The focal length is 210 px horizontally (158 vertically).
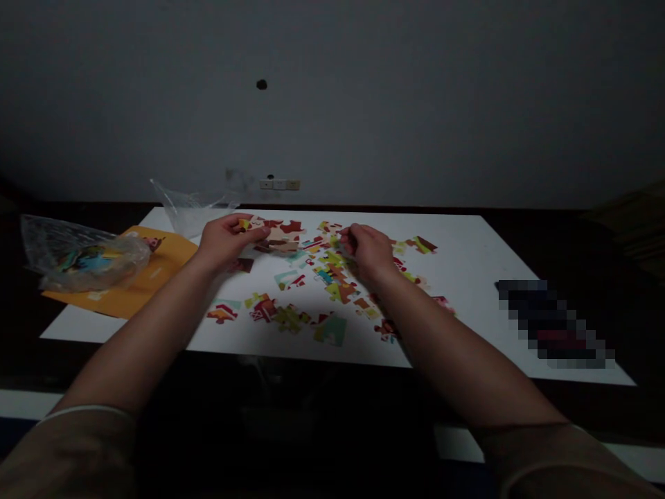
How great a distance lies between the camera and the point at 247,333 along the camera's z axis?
0.34m

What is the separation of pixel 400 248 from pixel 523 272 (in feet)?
0.75

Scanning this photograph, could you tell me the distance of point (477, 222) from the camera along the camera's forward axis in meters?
0.64

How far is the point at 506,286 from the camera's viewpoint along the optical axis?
1.591 feet

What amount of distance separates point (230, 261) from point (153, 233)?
0.807 ft

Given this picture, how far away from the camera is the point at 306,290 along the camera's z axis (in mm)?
412

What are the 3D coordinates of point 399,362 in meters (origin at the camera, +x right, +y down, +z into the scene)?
(0.094, 0.221, 0.359)

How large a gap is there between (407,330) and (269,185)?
1.25 m

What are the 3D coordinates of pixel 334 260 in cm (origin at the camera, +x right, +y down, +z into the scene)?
(0.0, 3.0, 47.8)

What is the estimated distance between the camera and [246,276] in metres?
0.41

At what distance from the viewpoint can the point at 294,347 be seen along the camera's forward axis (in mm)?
336

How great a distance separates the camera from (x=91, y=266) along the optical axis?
0.26m

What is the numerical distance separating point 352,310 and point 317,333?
8.3 centimetres

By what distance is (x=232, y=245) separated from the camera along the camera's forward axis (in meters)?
0.30

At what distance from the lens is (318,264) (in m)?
0.46

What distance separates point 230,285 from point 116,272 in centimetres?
19.4

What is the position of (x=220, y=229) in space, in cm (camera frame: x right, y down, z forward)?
(-17.1, -4.1, 29.8)

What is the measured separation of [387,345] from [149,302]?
368 mm
